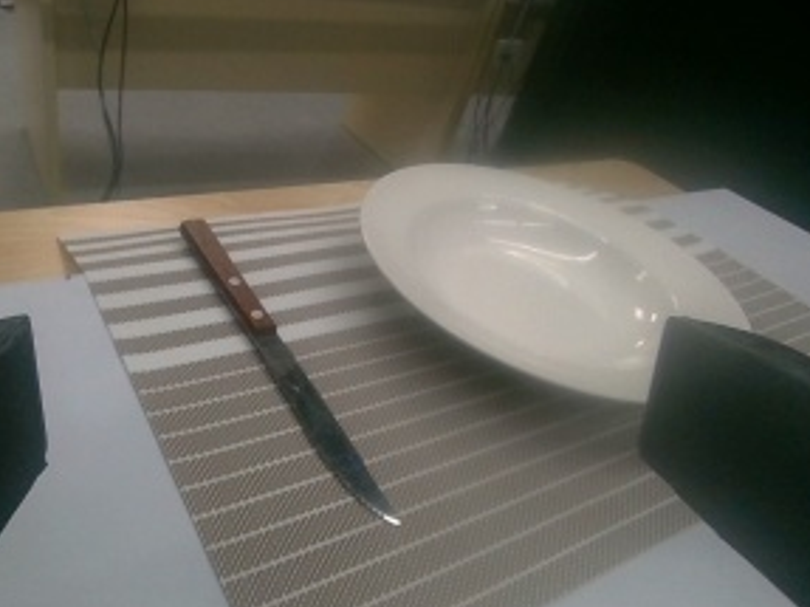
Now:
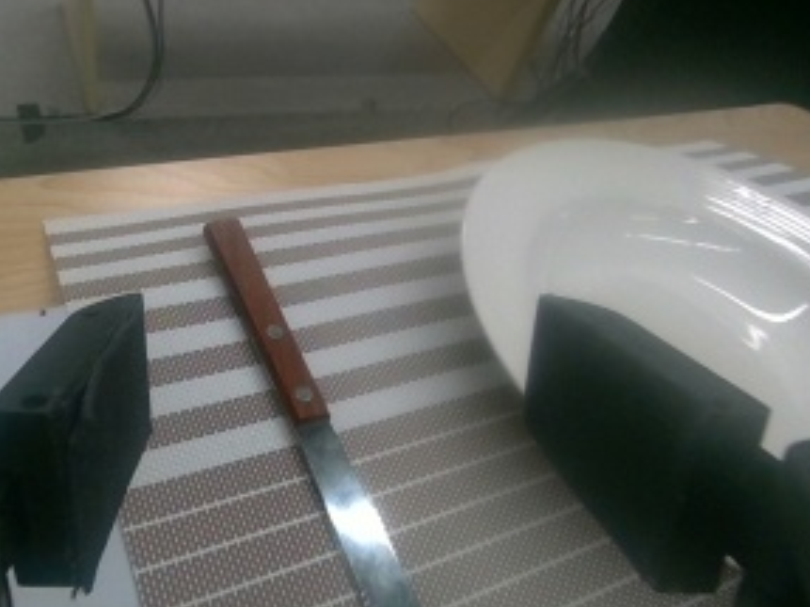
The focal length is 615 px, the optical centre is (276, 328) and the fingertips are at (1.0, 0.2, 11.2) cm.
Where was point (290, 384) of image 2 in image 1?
[248, 310]
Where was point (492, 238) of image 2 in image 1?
[383, 223]
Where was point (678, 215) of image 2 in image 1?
[510, 207]
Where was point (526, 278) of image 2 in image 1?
[411, 247]
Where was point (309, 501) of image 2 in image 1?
[265, 378]
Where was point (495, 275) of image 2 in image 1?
[389, 245]
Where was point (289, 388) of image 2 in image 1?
[247, 312]
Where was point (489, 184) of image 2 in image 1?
[379, 192]
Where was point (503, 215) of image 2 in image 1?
[389, 211]
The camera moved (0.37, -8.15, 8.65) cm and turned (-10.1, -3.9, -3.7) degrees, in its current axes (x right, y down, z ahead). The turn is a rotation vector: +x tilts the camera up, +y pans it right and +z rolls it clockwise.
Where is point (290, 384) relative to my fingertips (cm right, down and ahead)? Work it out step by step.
Match in image 1: (248, 310)
Lens distortion: small
Without the rotation = (248, 310) rotated by (10.1, 3.9, 3.7) degrees = (295, 199)
Parallax in y = 199 - 384 = -185 px
Pixels from centre = 199 - 328 = -129 px
Depth = (focal length * move down - pixels from centre * move ahead) / parallax = (615 * (-8.15) - (-129) * 8.65) / (-185) = (-5012.25 - (-1115.85)) / (-185) = -3896.4 / (-185) = 21.1 cm
Right of the camera = (x - centre x) * depth / focal length = (290 - 276) * 21.1 / 615 = 0.5 cm
Down from the camera = (y - centre y) * depth / focal length = (384 - 328) * 21.1 / 615 = 1.9 cm
Offset = (right, down, depth) - fingertips = (0.5, 1.9, 21.1) - (1.0, 0.2, 11.2) = (-0.5, 1.7, 9.9) cm
Between the fingers? no
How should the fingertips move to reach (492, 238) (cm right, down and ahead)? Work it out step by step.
Match in image 1: (383, 223)
Lens distortion: small
Without the rotation = (383, 223) rotated by (10.1, 3.9, 3.7) degrees = (444, 113)
Parallax in y = 113 - 238 = -125 px
Pixels from centre = 113 - 328 = -215 px
Depth = (focal length * move down - pixels from centre * move ahead) / parallax = (615 * (-8.15) - (-215) * 8.65) / (-125) = (-5012.25 - (-1859.75)) / (-125) = -3152.5 / (-125) = 25.2 cm
Right of the camera = (x - centre x) * depth / focal length = (492 - 276) * 25.2 / 615 = 8.9 cm
Down from the camera = (y - centre y) * depth / focal length = (238 - 328) * 25.2 / 615 = -3.7 cm
Offset = (right, down, depth) - fingertips = (8.9, -3.7, 25.2) - (1.0, 0.2, 11.2) = (7.9, -3.9, 14.0) cm
Between the fingers? no
